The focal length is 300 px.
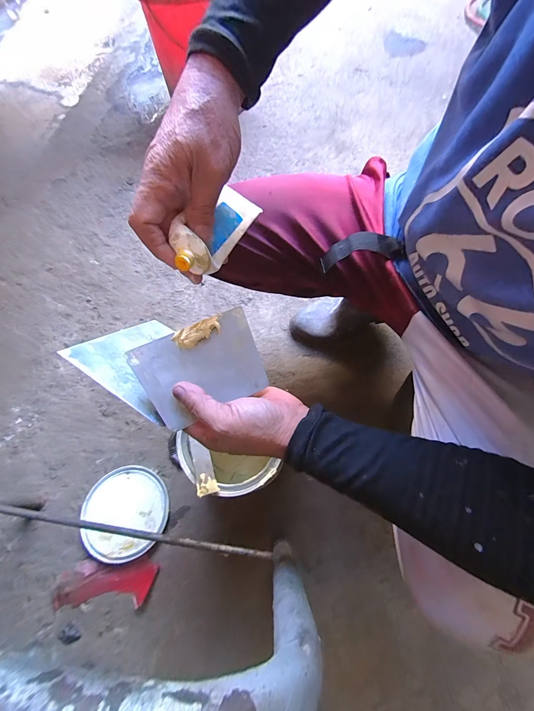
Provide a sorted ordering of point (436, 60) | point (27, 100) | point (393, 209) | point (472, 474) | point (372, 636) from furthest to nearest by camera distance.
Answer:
point (27, 100), point (436, 60), point (372, 636), point (393, 209), point (472, 474)

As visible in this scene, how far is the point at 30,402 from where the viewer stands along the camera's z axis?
2.110ft

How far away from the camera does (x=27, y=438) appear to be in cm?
61.4

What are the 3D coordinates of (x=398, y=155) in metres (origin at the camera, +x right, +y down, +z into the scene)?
(0.409, -0.622, 0.924)

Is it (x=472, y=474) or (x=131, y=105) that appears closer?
(x=472, y=474)

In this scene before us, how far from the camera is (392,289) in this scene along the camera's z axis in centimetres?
35.6

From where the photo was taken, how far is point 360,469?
0.239 meters

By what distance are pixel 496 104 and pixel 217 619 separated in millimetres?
691

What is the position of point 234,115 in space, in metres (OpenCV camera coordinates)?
(-0.025, -0.181, 0.224)

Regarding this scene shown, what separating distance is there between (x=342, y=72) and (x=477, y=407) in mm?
1276

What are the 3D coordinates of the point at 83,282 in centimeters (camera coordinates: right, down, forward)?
(-48.1, -19.1, 77.8)

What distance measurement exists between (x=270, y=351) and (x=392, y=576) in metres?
0.463

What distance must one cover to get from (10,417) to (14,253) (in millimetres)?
475

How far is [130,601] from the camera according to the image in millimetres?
503

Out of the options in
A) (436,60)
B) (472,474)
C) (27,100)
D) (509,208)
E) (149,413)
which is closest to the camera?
(509,208)

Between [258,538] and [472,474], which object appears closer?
[472,474]

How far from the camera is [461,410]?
12.22 inches

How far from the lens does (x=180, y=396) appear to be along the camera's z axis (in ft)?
0.876

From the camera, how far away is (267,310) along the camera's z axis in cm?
71.8

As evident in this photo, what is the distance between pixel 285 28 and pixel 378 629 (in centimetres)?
74.7

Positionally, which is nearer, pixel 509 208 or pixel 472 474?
pixel 509 208

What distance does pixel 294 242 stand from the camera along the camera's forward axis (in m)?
0.393

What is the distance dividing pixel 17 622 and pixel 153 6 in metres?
1.386
